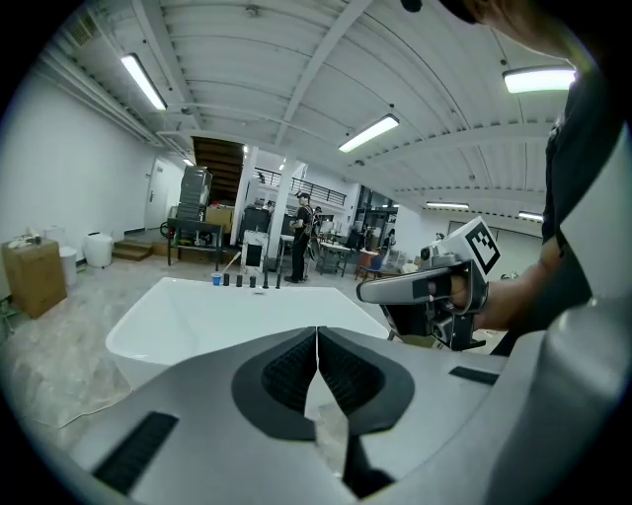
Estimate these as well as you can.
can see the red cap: No.
